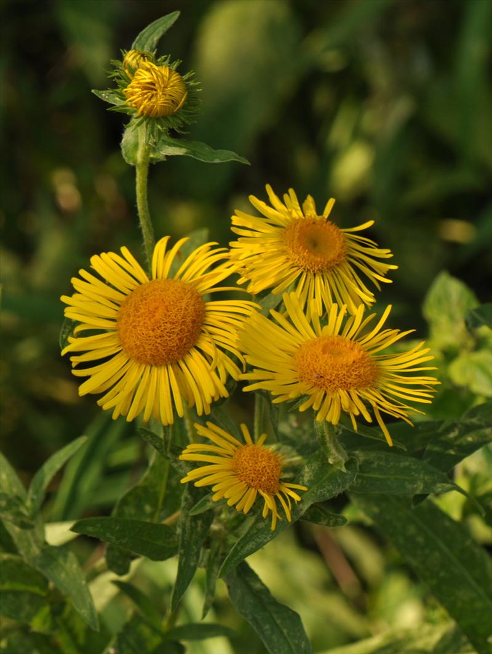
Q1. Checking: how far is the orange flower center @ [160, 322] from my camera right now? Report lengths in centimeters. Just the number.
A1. 23.8

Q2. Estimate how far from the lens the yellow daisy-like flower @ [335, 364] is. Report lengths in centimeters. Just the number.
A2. 23.1

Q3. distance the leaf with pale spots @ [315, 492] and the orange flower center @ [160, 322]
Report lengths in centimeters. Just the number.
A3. 4.5

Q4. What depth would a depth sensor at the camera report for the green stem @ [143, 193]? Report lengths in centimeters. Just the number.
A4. 24.4

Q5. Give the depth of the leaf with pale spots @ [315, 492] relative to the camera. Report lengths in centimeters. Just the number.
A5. 23.1

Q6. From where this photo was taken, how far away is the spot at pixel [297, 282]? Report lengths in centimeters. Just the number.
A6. 25.5

